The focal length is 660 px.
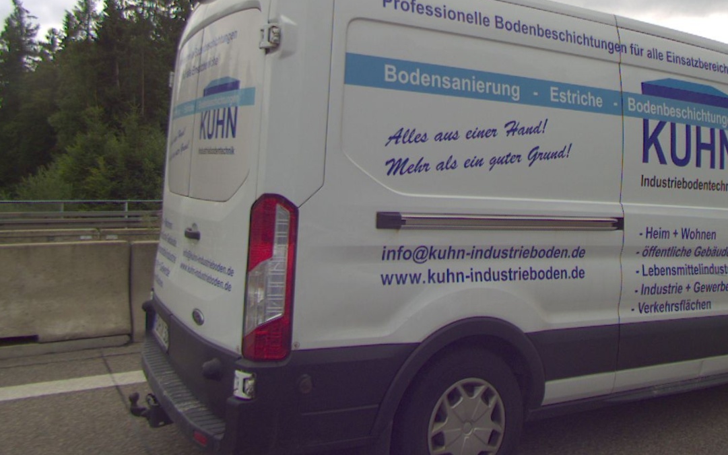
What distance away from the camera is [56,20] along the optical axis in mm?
2225

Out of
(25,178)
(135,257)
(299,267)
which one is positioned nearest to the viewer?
(25,178)

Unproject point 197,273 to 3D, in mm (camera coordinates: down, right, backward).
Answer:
(157, -608, -2490)

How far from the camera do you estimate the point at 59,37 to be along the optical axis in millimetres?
2257

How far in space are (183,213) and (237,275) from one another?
1.00 feet

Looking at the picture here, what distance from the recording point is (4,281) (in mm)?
2196

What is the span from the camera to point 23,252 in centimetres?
224

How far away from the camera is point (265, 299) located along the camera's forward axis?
2621 mm

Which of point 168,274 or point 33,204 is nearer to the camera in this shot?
point 33,204

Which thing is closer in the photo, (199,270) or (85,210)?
(85,210)

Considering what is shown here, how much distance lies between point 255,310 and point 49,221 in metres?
0.79

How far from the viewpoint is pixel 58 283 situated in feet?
7.48

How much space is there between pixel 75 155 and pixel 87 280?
1.34 ft

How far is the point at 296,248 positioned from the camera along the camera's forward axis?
2.62 m

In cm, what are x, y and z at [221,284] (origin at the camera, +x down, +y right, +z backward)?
(20, -53, -255)

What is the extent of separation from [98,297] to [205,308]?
0.37m

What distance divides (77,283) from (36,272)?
13 cm

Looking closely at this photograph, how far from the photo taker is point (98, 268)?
2.33 metres

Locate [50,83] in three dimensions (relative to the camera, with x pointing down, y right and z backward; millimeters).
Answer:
(-463, -1036, -2219)

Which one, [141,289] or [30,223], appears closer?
[30,223]

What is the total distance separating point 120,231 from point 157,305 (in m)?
0.29

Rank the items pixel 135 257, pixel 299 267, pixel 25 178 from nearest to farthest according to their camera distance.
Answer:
pixel 25 178, pixel 135 257, pixel 299 267

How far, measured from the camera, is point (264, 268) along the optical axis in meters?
2.61
